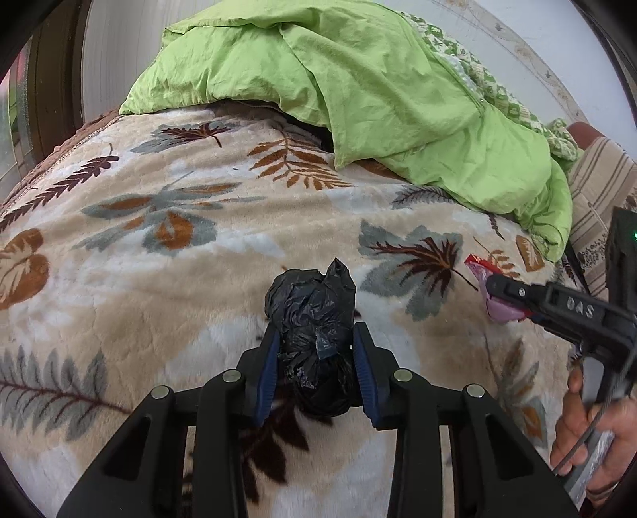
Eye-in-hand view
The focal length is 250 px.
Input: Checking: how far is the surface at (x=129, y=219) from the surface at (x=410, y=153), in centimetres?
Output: 39.4
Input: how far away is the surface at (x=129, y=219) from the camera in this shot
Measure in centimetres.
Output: 16.5
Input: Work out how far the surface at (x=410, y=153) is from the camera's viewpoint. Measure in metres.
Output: 0.352
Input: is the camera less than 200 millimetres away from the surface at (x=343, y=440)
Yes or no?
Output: Yes.
